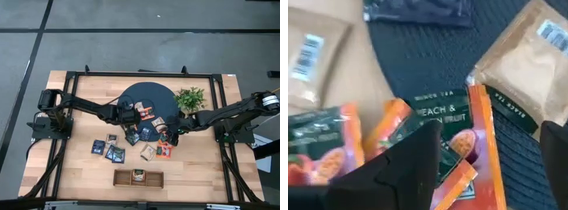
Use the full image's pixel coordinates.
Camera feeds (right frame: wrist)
The gripper's remaining advance to be level with the orange peach sachet at (452, 130) is 4.2 cm.
The beige sachet at (545, 69) sits 16.5 cm from the camera.
To line the gripper up with the orange peach sachet at (452, 130), it needs to move 2.0 cm left.
The gripper is lined up with the beige sachet at (545, 69) once it moves 3.9 cm right and 1.1 cm up.
